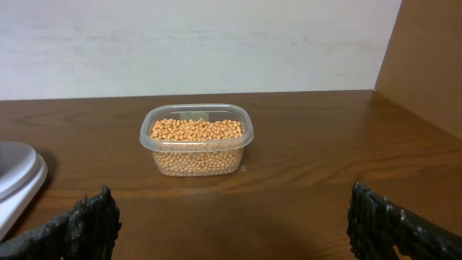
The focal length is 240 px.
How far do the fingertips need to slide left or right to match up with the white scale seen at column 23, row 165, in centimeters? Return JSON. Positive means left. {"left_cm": 27.3}
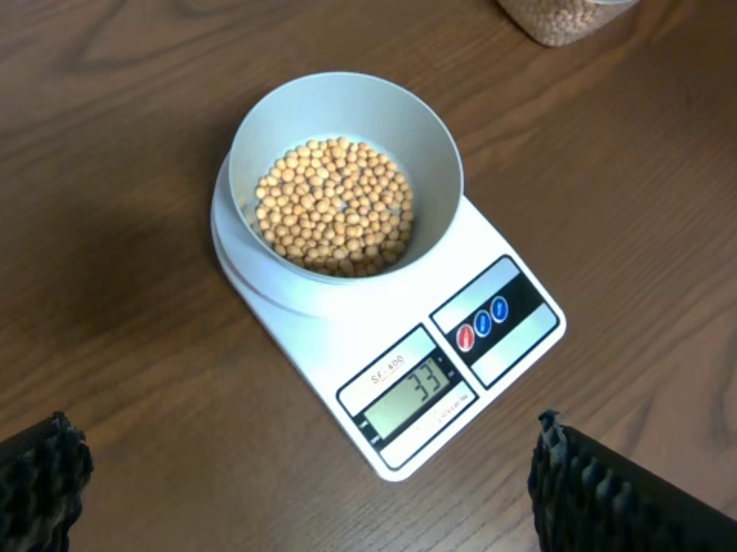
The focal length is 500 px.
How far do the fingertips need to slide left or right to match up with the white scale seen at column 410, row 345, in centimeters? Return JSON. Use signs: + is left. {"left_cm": -5.7}
